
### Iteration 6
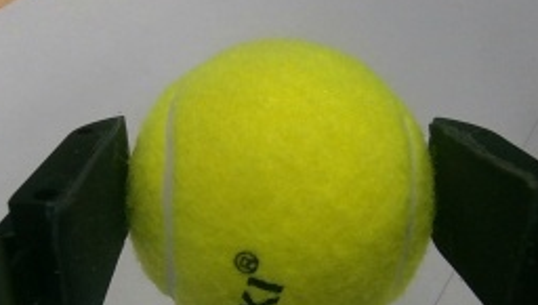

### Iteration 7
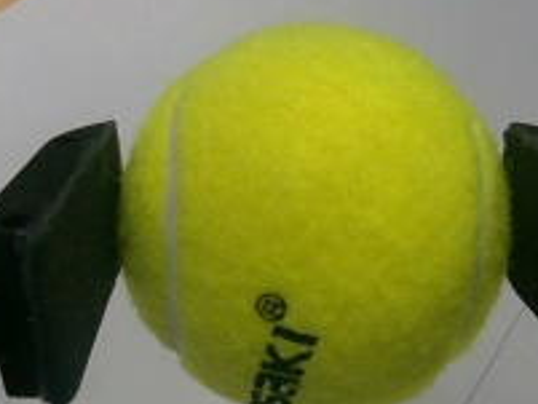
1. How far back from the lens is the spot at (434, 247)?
About 8.7 centimetres.
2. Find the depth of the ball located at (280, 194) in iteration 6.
About 8.3 centimetres.
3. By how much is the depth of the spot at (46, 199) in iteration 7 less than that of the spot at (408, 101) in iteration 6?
19.9 centimetres.
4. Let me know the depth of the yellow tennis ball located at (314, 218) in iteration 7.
About 8.4 centimetres.
